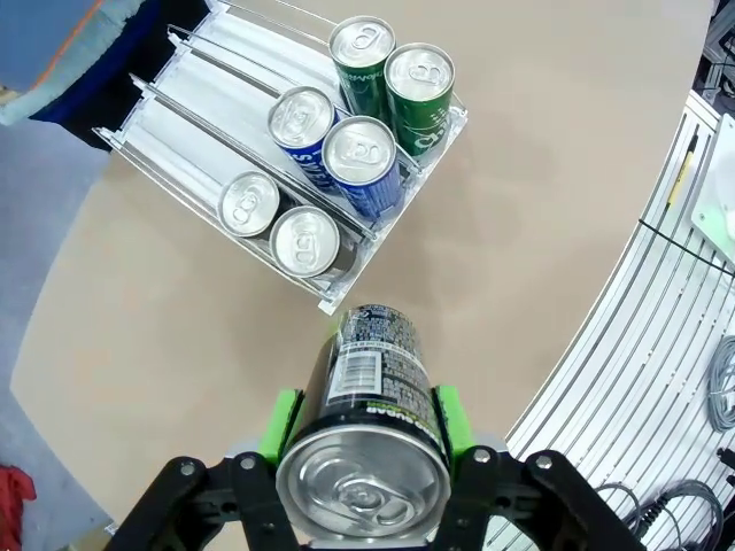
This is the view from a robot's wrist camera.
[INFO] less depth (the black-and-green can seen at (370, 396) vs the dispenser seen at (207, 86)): The black-and-green can
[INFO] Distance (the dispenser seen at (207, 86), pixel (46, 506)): 221.3 cm
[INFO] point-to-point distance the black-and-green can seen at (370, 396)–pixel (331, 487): 2.8 cm
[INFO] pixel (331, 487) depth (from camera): 10.4 cm
